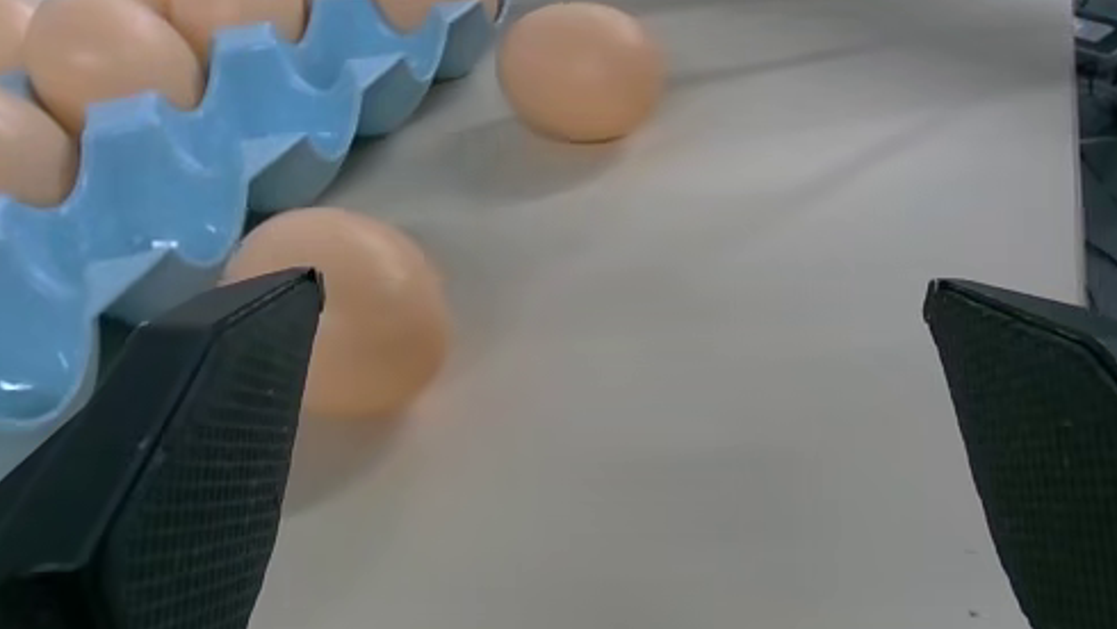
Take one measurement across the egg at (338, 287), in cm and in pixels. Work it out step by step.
Actual size ≈ 4.7 cm
Edge pixels: (293, 212), (410, 405)
Apparent size = √((410 − 293)² + (405 − 212)²) = 226 px
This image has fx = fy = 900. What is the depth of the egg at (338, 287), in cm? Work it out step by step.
Distance = focal length × actual size / apparent size = 900 × 4.7 / 226 = 18.7 cm
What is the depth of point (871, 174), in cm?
25.1
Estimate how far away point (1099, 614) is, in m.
0.071
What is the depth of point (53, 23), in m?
0.224
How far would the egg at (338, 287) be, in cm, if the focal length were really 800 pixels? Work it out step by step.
Distance = focal length × actual size / apparent size = 800 × 4.7 / 226 = 16.6 cm
